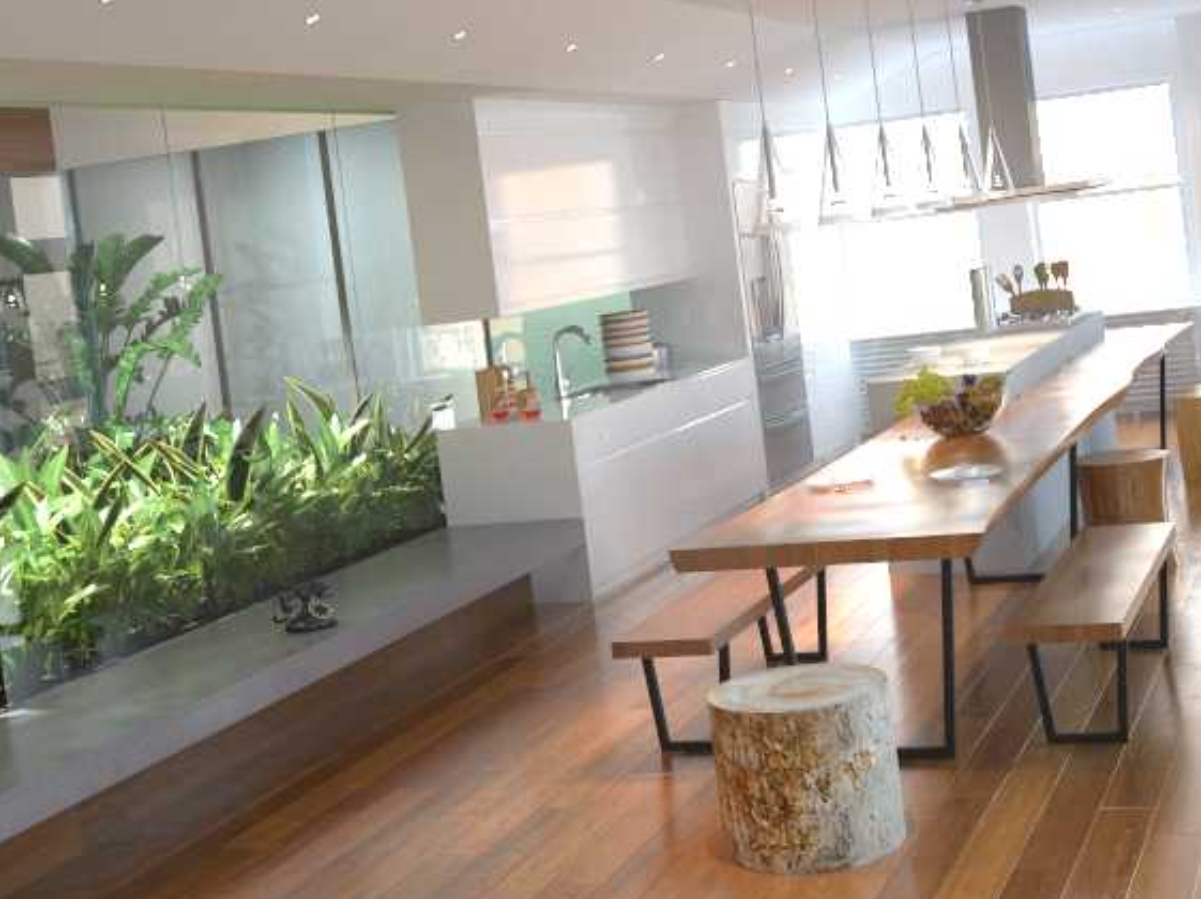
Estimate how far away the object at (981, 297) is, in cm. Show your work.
Endpoints: (977, 267), (986, 336)
True size ≈ 36.2 cm
Apparent size = √((986 − 977)² + (336 − 267)²) = 70 px
Focal length ≈ 1900 px
Distance = focal length × true size ÷ apparent size = 1900 × 36.2 ÷ 70 = 982.6 cm
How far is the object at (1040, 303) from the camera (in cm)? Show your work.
Endpoints: (1009, 306), (1075, 299)
True size ≈ 37.0 cm
Apparent size = √((1075 − 1009)² + (306 − 299)²) = 66 px
Distance = focal length × true size ÷ apparent size = 1900 × 37.0 ÷ 66 = 1065.2 cm
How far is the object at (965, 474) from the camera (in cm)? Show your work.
Endpoints: (929, 476), (1000, 473)
True size ≈ 22.2 cm
Apparent size = √((1000 − 929)² + (476 − 473)²) = 71 px
Distance = focal length × true size ÷ apparent size = 1900 × 22.2 ÷ 71 = 594.1 cm
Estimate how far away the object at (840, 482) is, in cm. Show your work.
Endpoints: (806, 483), (873, 481)
True size ≈ 22.0 cm
Apparent size = √((873 − 806)² + (483 − 481)²) = 67 px
Distance = focal length × true size ÷ apparent size = 1900 × 22.0 ÷ 67 = 623.9 cm
